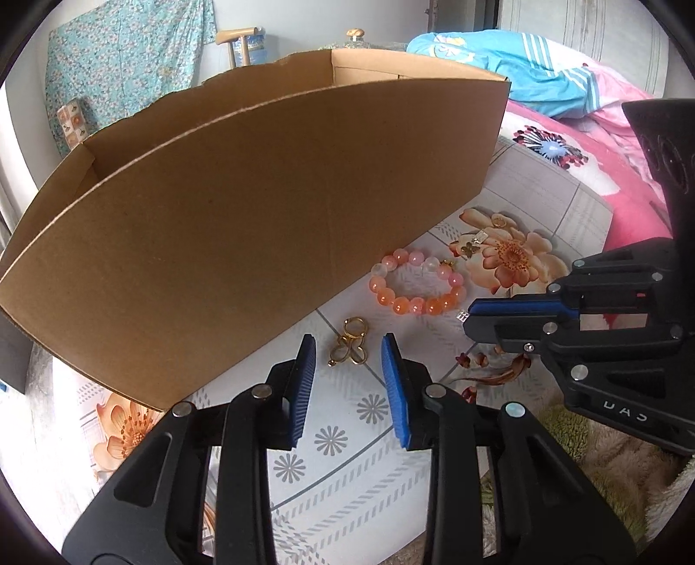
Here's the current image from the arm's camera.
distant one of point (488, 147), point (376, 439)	point (488, 147)
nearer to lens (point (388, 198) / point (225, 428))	point (225, 428)
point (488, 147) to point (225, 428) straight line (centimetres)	23.1
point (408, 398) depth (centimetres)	7.8
